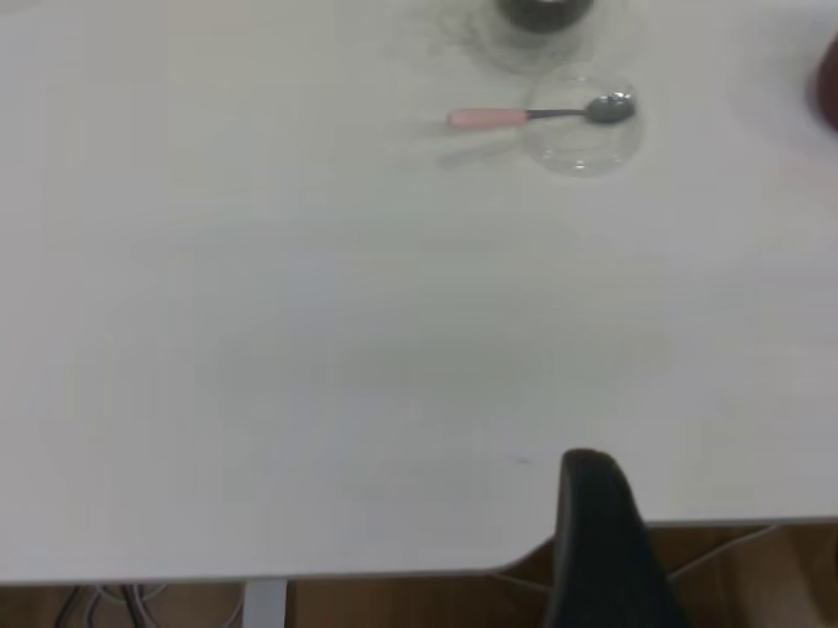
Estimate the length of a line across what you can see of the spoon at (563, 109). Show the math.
Actual span ≈ 13.3 cm
Endpoints: (449, 113), (635, 107)
Span in the image = √((635 − 449)² + (113 − 107)²) = 186 px
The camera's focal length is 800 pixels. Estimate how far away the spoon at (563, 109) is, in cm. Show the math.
Depth = focal length × actual span ÷ span in the image = 800 × 13.3 ÷ 186 = 57.2 cm
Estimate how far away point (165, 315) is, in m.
0.514
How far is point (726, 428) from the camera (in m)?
0.481
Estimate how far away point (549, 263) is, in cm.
52.9
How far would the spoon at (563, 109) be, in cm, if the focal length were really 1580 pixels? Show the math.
Depth = focal length × actual span ÷ span in the image = 1580 × 13.3 ÷ 186 = 113.0 cm
